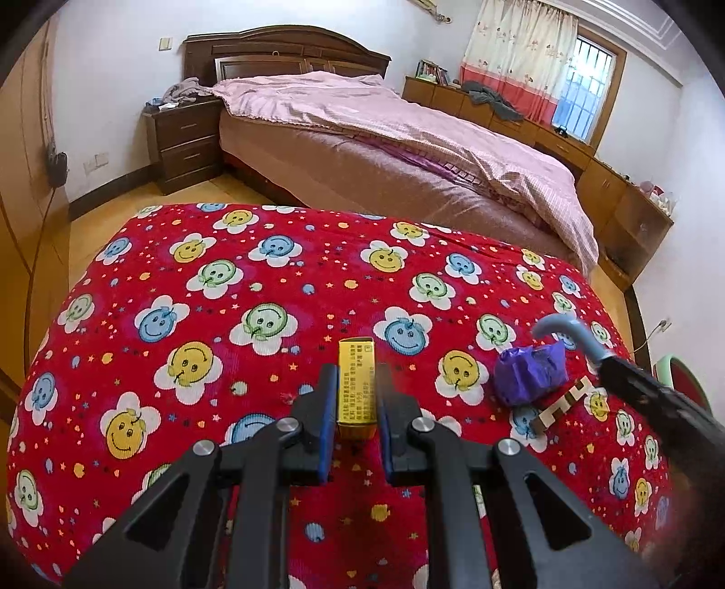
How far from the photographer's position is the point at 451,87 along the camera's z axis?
8.033 feet

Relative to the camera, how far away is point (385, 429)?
0.081 m

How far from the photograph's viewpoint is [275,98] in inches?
45.97

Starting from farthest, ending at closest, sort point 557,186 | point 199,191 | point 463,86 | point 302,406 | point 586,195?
1. point 463,86
2. point 586,195
3. point 199,191
4. point 557,186
5. point 302,406

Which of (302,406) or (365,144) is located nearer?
(302,406)

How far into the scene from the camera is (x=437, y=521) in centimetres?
4.4

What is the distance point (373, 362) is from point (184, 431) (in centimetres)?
10.2

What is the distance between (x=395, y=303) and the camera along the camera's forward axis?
0.194 meters

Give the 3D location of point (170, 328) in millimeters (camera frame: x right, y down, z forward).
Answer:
(-120, 20, 144)

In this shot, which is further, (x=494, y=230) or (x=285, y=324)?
(x=494, y=230)

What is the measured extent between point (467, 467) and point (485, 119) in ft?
10.902

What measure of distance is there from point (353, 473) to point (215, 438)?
0.069m

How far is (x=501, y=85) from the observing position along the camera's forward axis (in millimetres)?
2264

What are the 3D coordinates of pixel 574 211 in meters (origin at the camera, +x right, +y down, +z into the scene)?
(0.589, -0.235, 0.588)

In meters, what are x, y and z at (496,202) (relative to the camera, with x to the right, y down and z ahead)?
(0.383, -0.263, 0.702)

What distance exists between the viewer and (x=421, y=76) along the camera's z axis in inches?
104.72

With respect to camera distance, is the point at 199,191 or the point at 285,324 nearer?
the point at 285,324

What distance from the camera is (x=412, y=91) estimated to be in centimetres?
273.2

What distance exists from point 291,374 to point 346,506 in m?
0.075

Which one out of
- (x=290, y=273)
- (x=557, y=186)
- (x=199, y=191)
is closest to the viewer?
(x=290, y=273)

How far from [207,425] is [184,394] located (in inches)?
0.88

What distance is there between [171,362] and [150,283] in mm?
76

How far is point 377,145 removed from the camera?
857mm
